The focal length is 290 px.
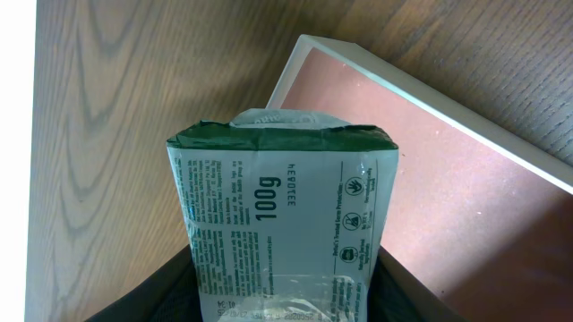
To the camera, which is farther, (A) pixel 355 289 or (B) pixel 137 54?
(B) pixel 137 54

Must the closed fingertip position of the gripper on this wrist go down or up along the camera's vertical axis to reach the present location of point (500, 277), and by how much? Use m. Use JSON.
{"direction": "down", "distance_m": 0.043}

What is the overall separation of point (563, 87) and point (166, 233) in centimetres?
34.8

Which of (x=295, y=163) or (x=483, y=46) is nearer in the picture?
(x=295, y=163)

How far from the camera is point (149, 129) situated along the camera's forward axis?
0.285 m

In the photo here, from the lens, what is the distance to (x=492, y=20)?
153mm

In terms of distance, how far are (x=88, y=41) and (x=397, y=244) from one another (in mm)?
338

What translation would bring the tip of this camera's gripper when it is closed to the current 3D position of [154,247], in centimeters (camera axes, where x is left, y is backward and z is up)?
(15.2, -24.6, -6.9)

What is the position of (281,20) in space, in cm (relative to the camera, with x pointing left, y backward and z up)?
(0.2, -20.0, 9.6)

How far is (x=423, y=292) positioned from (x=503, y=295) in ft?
0.606

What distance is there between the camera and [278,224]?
0.224 ft

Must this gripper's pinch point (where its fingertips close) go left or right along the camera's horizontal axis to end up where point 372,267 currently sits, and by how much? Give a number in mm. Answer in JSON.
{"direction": "right", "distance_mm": 22}

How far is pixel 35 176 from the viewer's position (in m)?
0.407

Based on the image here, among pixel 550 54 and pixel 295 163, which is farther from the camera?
pixel 550 54

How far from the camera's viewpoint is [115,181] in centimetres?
33.3

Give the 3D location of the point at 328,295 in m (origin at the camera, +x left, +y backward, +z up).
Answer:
(-0.011, -0.074, -0.035)

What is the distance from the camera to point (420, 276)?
213 mm

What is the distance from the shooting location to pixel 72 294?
0.477 metres

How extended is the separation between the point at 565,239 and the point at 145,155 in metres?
0.337

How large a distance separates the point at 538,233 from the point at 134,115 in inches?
13.16

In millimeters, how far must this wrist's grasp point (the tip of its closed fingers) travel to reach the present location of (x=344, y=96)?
133

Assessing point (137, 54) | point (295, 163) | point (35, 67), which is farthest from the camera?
point (35, 67)

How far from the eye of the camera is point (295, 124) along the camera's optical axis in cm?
7.2

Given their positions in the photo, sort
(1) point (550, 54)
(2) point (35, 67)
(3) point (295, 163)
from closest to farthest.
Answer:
(3) point (295, 163)
(1) point (550, 54)
(2) point (35, 67)

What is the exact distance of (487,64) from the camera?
0.159 meters

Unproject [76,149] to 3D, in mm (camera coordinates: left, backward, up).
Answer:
(250, -347, 12)

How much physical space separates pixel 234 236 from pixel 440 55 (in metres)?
0.162
